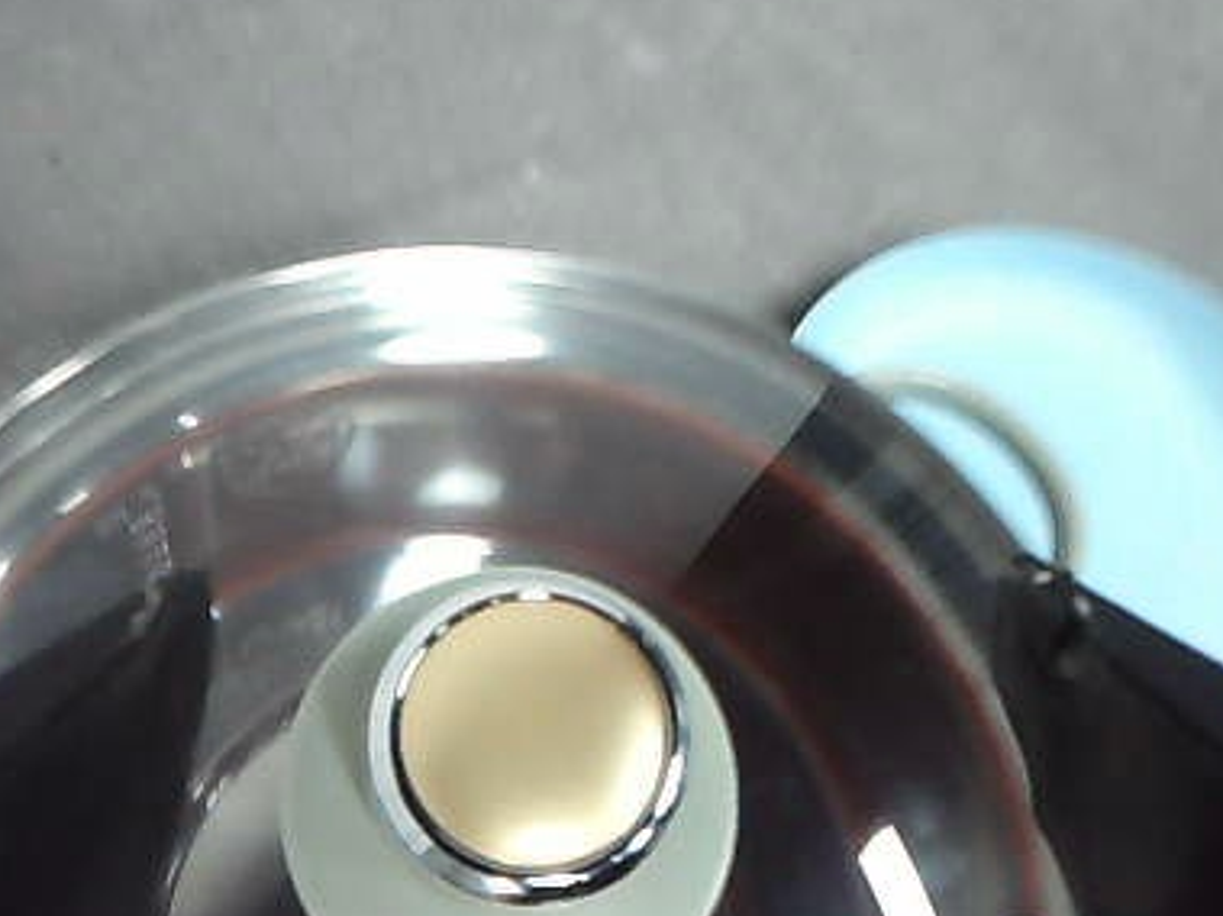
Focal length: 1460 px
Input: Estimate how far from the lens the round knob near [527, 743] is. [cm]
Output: 20.6
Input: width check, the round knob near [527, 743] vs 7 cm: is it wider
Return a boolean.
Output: False
